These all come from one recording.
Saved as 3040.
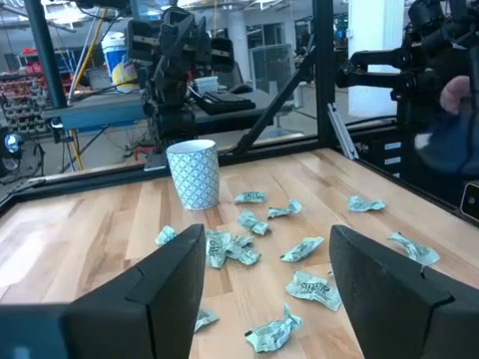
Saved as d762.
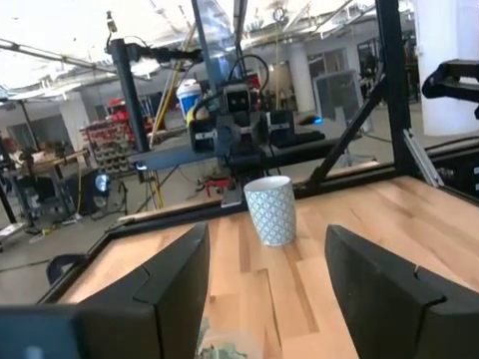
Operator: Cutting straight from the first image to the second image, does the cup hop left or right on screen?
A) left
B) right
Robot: B
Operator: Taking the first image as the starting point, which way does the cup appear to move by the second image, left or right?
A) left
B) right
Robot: B
